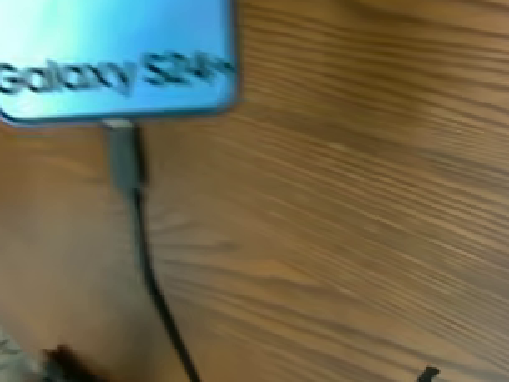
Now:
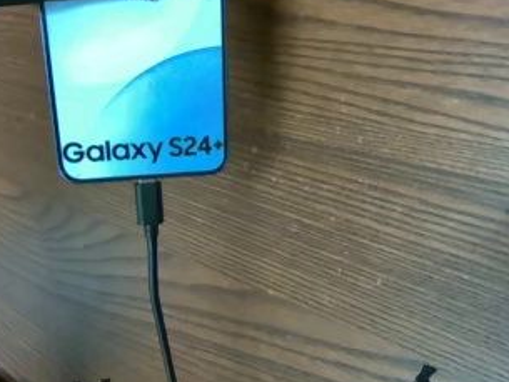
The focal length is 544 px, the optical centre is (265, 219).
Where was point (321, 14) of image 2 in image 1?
[414, 12]
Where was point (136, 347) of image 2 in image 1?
[201, 334]
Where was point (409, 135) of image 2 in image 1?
[503, 141]
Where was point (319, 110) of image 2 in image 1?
[407, 111]
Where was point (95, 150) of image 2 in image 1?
moved
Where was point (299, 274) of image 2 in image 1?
[374, 275]
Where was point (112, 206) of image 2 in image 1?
[186, 194]
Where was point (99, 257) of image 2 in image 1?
[170, 244]
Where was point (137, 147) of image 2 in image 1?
moved
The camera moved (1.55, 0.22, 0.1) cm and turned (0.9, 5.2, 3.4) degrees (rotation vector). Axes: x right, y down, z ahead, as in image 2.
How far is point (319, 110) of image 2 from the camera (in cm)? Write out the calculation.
Match in image 1: (407, 111)
Lens distortion: small
Without the rotation = (407, 111) rotated by (-0.9, -5.2, -3.4) degrees = (349, 115)
Disparity in x = 349 - 319 = 30 px
Pixels from centre = 349 - 265 = 84 px
Depth = (focal length · move right - pixels from centre · move ahead) / disparity = (544 · 1.55 - 84 · 0.1) / 30 = (843.2 - 8.4) / 30 = 834.8 / 30 = 27.8 cm
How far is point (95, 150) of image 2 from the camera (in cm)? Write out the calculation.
Match in image 1: it moved, so can't triangulate
Depth ≈ 23.6 cm
